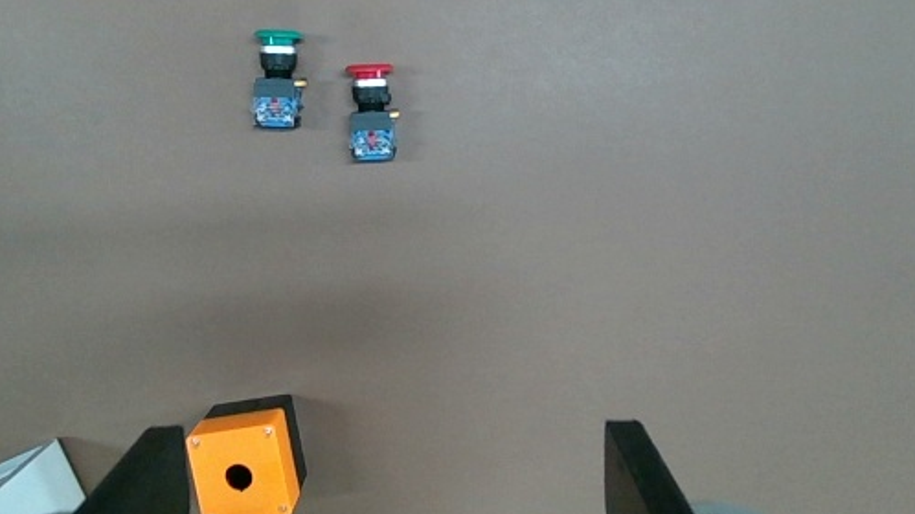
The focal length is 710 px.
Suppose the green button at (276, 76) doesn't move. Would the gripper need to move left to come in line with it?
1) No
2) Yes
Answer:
2)
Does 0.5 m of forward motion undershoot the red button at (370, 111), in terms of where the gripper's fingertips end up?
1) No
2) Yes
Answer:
1)
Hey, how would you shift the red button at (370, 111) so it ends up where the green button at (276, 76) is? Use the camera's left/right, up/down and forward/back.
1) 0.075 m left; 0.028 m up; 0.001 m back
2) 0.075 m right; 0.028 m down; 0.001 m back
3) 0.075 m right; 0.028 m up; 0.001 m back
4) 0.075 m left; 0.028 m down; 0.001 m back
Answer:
1)
